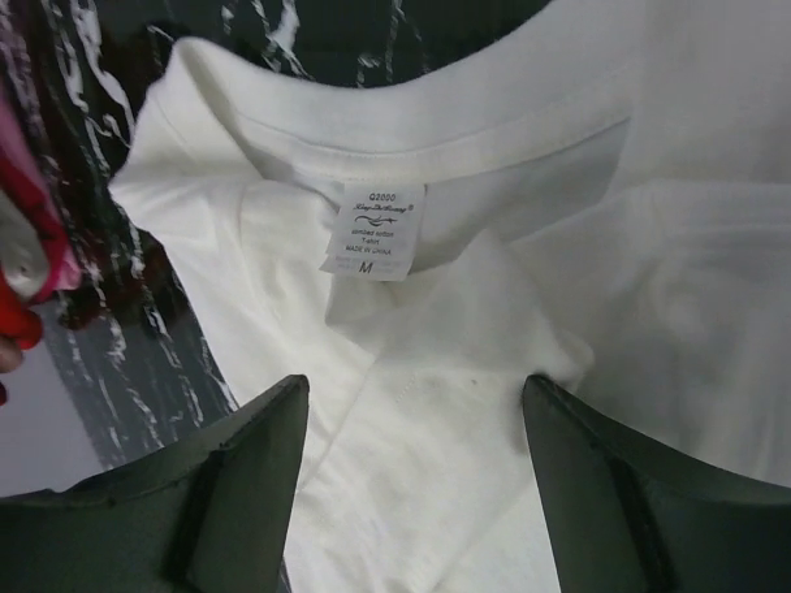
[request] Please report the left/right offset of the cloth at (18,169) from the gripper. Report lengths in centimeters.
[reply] left 28
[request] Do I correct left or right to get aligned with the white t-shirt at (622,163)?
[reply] right
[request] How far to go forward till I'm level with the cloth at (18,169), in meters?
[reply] 0.22
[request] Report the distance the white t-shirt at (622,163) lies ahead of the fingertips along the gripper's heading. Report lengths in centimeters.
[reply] 2
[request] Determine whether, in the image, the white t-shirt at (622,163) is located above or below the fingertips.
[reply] above
